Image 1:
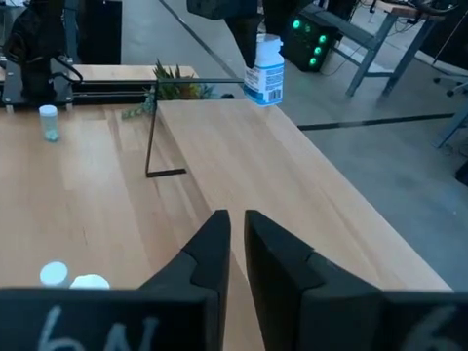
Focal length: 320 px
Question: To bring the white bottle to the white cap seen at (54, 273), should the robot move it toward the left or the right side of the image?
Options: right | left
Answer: left

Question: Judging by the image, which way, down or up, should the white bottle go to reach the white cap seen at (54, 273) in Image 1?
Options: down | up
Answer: down

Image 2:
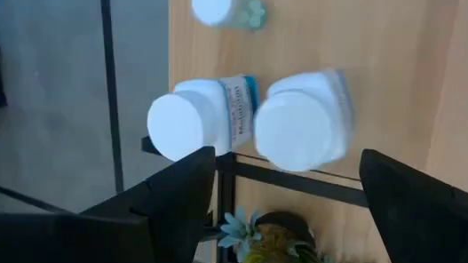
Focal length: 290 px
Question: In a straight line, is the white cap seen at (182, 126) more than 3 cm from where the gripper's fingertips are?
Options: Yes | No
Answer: Yes

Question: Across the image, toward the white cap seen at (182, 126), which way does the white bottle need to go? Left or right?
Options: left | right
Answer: left

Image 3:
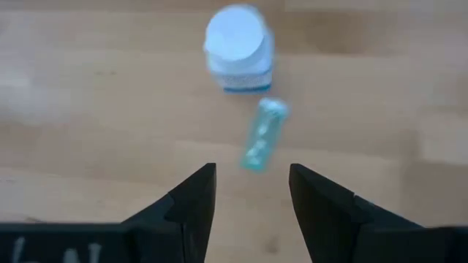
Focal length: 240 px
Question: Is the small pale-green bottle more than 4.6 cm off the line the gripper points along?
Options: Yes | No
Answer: No

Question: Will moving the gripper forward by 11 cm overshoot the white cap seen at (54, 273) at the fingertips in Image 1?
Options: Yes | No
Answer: No

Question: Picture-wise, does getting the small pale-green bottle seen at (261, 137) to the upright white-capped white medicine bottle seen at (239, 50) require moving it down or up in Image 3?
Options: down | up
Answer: up

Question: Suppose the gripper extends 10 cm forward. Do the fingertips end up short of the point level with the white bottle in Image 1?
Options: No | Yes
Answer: Yes

